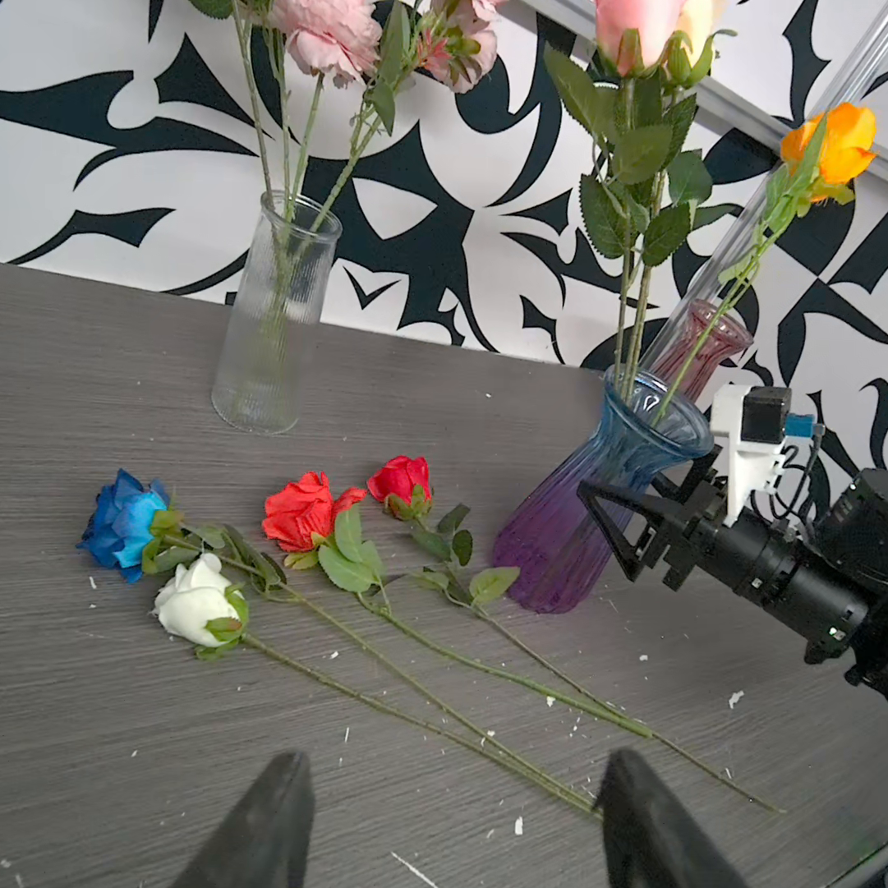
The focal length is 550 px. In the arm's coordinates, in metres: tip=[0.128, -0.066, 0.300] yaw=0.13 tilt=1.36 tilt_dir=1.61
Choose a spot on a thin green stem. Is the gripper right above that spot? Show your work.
Thin green stem: pixel (571, 798)
Going straight down, the gripper lands: below the picture
Gap right in the picture ≈ 0.228 m
Gap up in the picture ≈ 0.139 m
Picture right, in the arm's axes = (cos(yaw), sin(yaw)) = (cos(0.13), sin(0.13)) = (0.992, 0.130)
Picture up, in the arm's axes = (-sin(yaw), cos(yaw)) = (-0.130, 0.992)
Move = gap right × picture right + gap up × picture up = 0.228 × (0.992, 0.130) + 0.139 × (-0.130, 0.992) = (0.208, 0.168) m
New position = tip + move = (0.128, -0.066) + (0.208, 0.168) = (0.336, 0.102) m
Distance to move = √(0.208² + 0.168²) = 0.267 m
Lined up (within 0.02 m)? 0.267 ≥ 0.02, so no
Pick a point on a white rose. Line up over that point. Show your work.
White rose: pixel (193, 600)
Going straight down, the gripper lands: below the picture
Gap right in the picture ≈ -0.080 m
Gap up in the picture ≈ 0.195 m
Picture right, in the arm's axes = (cos(yaw), sin(yaw)) = (cos(0.13), sin(0.13)) = (0.992, 0.130)
Picture up, in the arm's axes = (-sin(yaw), cos(yaw)) = (-0.130, 0.992)
Move = gap right × picture right + gap up × picture up = -0.080 × (0.992, 0.130) + 0.195 × (-0.130, 0.992) = (-0.105, 0.183) m
New position = tip + move = (0.128, -0.066) + (-0.105, 0.183) = (0.023, 0.117) m
Distance to move = √((-0.105)² + 0.183²) = 0.211 m
Lined up already (within 0.02 m)? 0.211 ≥ 0.02, so no
